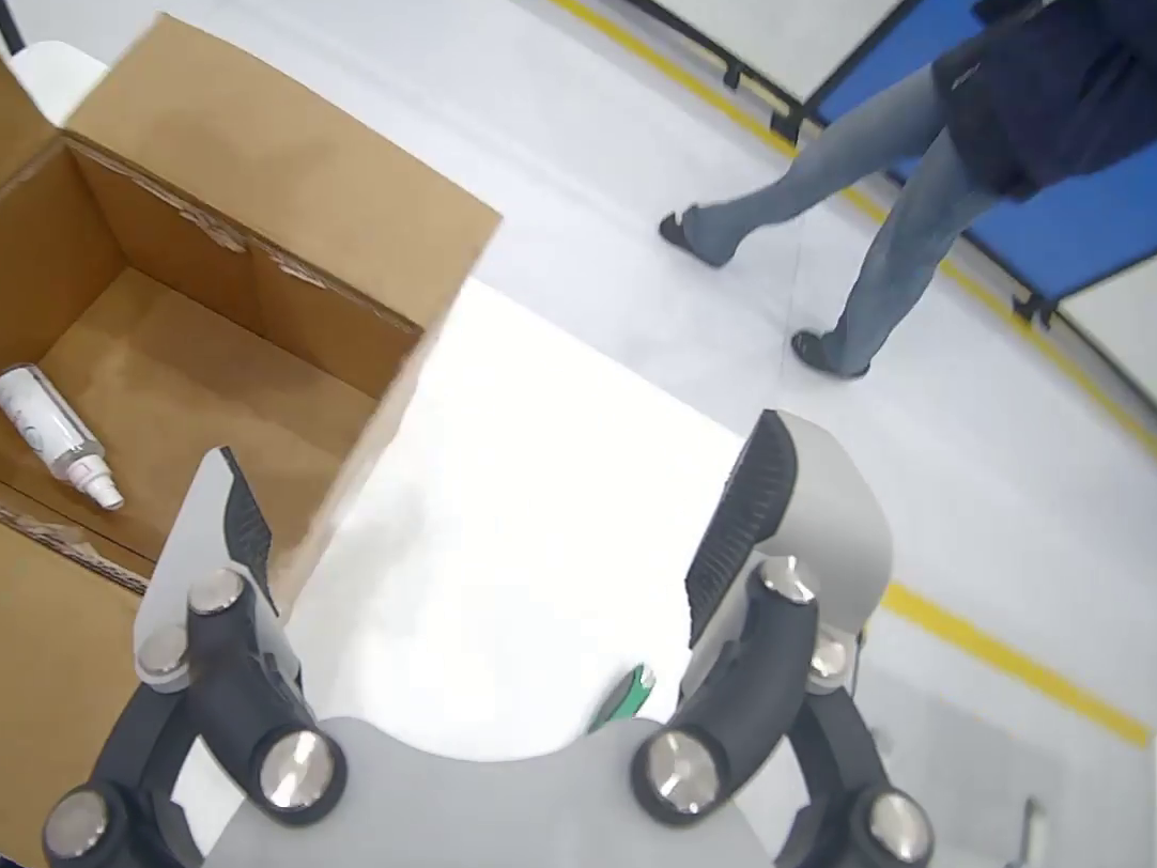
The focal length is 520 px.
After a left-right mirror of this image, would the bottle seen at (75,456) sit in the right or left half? Right
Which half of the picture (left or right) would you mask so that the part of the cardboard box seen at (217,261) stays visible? Right
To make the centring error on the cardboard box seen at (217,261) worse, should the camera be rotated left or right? Right
